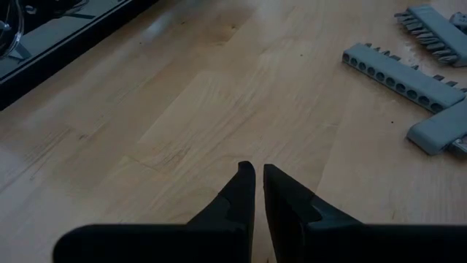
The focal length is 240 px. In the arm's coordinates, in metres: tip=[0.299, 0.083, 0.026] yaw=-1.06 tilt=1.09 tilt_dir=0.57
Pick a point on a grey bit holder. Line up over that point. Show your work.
Grey bit holder: at (436, 134)
Where the gripper would land: (259, 205)
Offset right in the picture ≈ 0.108 m
Offset up in the picture ≈ 0.033 m
Picture right, in the arm's axes = (cos(yaw), sin(yaw)) = (cos(-1.06), sin(-1.06)) = (0.489, -0.872)
Picture up, in the arm's axes = (-sin(yaw), cos(yaw)) = (0.872, 0.489)
Move = offset right × picture right + offset up × picture up = 0.108 × (0.489, -0.872) + 0.033 × (0.872, 0.489) = (0.082, -0.078) m
Target = tip + move = (0.299, 0.083) + (0.082, -0.078) = (0.381, 0.005) m
Distance to move = √(0.082² + (-0.078)²) = 0.113 m
Lined up already (within 0.02 m)? 0.113 ≥ 0.02, so no
